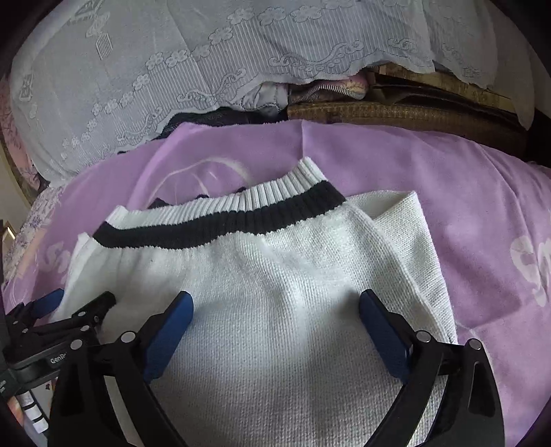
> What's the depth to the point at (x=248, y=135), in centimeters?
About 24.7 centimeters from the camera.
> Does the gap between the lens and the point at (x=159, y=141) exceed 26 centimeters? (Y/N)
Y
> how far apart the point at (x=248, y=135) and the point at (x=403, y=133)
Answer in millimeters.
It comes to 194 millimeters.
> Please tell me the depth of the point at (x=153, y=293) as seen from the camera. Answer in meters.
Close to 0.123 meters.
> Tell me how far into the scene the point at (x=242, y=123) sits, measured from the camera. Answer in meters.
Depth: 0.413 meters.
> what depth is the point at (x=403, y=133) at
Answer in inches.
It's roughly 7.9 inches from the lens.
